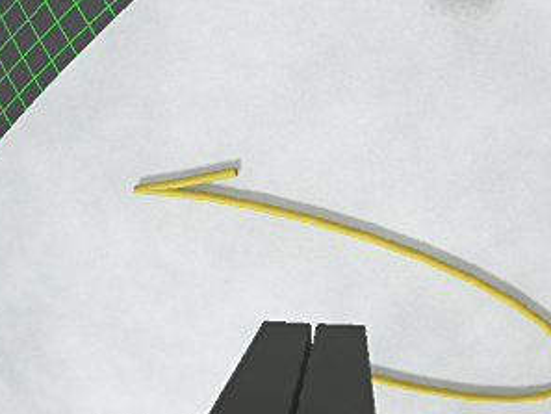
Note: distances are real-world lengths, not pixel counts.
Between the point at x=518, y=318 and the point at x=492, y=132, the distance is 2.7 inches.
The range from the camera to the point at x=294, y=17 is 7.1 inches.
A string stretched from the point at x=388, y=6 to the point at x=294, y=17 would measure 1.3 inches.
The point at x=485, y=297 lies at roughly 7.3 inches from the camera.
The vector from the point at x=485, y=297 to the point at x=82, y=12 has a length of 7.3 inches.
Relative to the camera, the point at x=518, y=318 sits at a depth of 7.2 inches.
In camera coordinates, the point at x=82, y=12 has a depth of 7.7 inches.
